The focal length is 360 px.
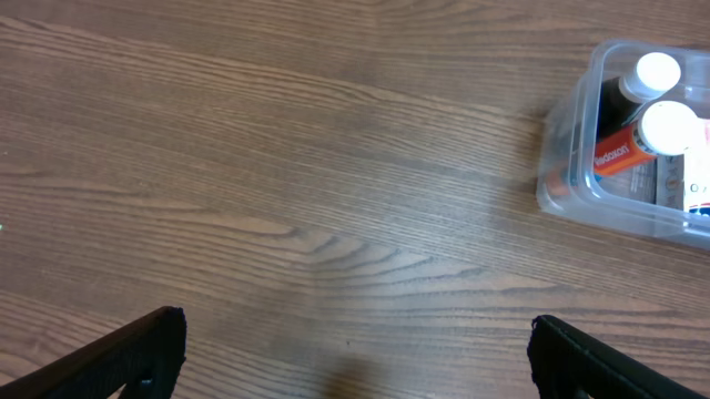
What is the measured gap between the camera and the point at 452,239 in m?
0.34

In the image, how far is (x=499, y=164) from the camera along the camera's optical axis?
1.174ft

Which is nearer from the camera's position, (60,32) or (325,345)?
(325,345)

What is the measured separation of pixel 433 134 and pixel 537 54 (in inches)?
5.79

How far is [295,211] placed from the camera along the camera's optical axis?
0.35m

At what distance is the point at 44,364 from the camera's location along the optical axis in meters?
0.33

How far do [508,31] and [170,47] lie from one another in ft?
1.21

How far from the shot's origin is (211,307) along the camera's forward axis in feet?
1.09

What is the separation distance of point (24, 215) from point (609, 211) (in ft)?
1.74

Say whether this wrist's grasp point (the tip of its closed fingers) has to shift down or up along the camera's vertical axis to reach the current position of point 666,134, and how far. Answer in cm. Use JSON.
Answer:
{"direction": "up", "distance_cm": 7.4}

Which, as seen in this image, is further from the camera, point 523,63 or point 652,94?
point 523,63

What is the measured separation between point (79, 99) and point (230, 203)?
0.20 m

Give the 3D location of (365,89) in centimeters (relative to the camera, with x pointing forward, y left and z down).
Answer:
(37.6, -0.9, -11.6)

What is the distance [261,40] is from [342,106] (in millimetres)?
119

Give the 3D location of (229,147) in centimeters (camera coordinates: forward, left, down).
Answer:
(36.5, 13.0, -5.3)

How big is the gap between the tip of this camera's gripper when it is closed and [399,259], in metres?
0.25

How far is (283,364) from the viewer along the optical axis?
32.3cm

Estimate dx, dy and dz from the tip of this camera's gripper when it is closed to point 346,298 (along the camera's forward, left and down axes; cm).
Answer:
(23.8, 0.9, 5.7)

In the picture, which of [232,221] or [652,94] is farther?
[232,221]

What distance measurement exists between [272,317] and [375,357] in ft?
0.33

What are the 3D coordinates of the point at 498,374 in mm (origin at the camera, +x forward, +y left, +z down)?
(318, -126, 154)

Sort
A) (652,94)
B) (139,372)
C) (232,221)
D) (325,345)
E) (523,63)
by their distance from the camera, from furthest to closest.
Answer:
(523,63) → (232,221) → (325,345) → (652,94) → (139,372)

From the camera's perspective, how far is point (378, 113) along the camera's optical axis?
37.0 cm

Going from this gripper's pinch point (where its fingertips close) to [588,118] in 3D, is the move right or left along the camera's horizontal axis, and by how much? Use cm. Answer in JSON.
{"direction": "right", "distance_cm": 17.1}

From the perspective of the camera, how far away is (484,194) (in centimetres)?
35.2

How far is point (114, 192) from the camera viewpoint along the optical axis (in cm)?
35.7

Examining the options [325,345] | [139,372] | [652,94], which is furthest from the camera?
[325,345]
